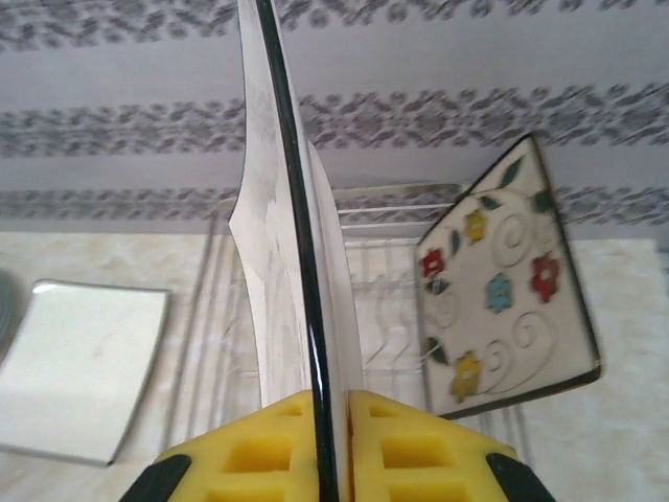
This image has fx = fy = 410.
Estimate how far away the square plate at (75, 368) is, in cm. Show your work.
Actual span ≈ 22.5 cm
Opposite edges: (63, 456), (92, 285)
Span in the image = √((92 - 63)² + (456 - 285)²) = 173 px
Distance = focal length · actual span / span in the image = 410 · 22.5 / 173 = 53.3 cm
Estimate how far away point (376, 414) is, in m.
0.08
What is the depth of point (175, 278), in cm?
58.5
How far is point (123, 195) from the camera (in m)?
0.55
